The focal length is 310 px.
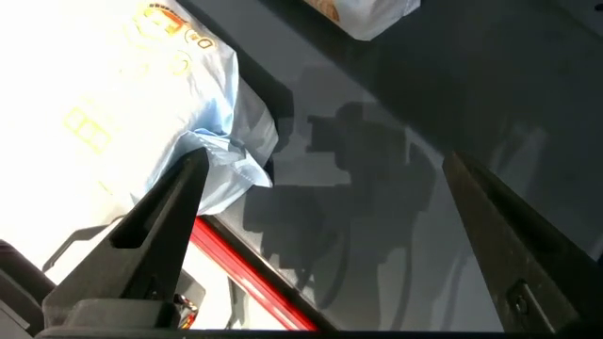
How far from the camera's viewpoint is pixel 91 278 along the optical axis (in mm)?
69

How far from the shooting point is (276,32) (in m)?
0.228

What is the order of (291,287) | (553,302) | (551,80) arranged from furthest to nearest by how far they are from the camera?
1. (551,80)
2. (291,287)
3. (553,302)

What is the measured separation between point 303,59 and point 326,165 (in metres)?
0.080

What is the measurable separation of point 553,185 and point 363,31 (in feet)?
0.567

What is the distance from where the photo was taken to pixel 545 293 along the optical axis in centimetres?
7.1

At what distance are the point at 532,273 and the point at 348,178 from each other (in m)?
0.140

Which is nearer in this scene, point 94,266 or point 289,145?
point 94,266

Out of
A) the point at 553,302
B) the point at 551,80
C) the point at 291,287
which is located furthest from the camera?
the point at 551,80

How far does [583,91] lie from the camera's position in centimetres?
23.2

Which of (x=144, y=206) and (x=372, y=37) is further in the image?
(x=372, y=37)

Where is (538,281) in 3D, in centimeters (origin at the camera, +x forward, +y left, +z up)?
(7.3, -5.6, -2.7)

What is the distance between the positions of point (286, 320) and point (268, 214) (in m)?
0.067

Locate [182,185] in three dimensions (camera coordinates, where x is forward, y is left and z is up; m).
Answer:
(0.102, 0.040, -0.005)

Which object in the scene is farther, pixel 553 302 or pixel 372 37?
pixel 372 37

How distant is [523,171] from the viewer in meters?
0.218

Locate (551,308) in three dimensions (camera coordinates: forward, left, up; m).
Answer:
(0.069, -0.055, -0.031)

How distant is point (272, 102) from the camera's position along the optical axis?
0.219 meters

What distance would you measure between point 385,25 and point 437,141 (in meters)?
0.092

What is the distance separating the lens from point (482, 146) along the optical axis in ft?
0.722

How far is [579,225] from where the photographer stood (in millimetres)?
213

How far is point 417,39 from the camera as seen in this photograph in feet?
0.764

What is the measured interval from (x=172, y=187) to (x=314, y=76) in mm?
151
